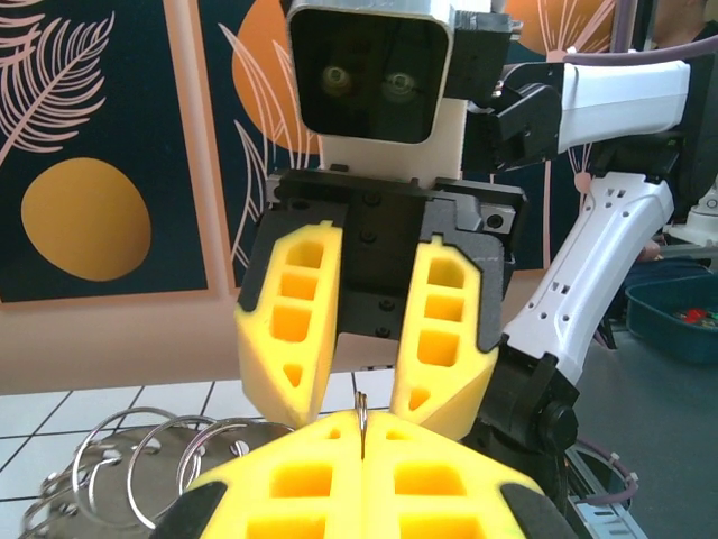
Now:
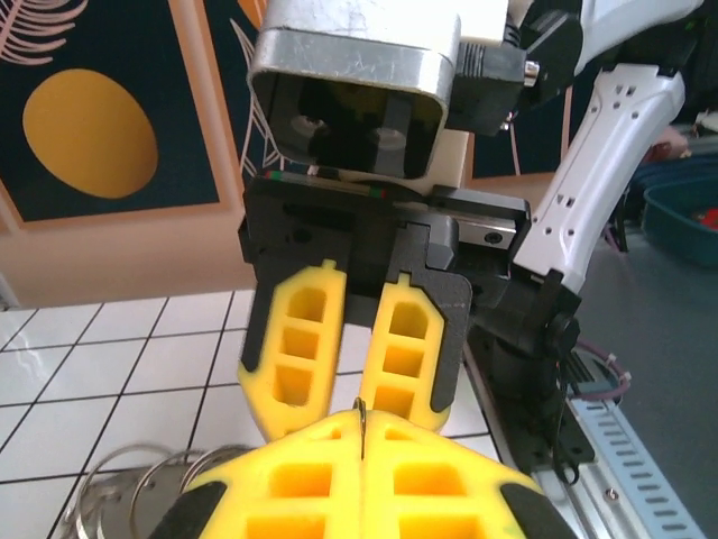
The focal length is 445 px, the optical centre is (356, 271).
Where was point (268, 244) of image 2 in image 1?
moved
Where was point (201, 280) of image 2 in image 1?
[180, 369]
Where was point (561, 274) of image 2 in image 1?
[556, 358]
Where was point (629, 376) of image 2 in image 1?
[636, 477]
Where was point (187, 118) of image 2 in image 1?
[184, 206]
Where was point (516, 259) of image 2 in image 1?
[509, 345]
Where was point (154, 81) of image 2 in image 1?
[156, 171]
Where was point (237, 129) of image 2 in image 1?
[231, 220]
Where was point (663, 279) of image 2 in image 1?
[655, 375]
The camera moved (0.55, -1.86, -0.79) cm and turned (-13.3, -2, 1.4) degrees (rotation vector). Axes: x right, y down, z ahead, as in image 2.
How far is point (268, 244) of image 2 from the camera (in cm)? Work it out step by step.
In image 1: it moved, so can't triangulate
Depth by eye ≈ 15.8 cm
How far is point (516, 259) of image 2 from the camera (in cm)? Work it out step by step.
In image 1: (509, 345)
Lens distortion: small
Without the rotation = (509, 345) rotated by (13.3, 2, -1.4) degrees = (525, 237)
Disparity in y = 237 − 259 = -22 px
Pixels from centre = 237 − 271 = -34 px
Depth = (focal length × move down − pixels from centre × move ahead) / disparity = (445 × (-1.86) − (-34) × (-0.79)) / (-22) = (-827.7 − 26.86) / (-22) = -854.56 / (-22) = 38.8 cm
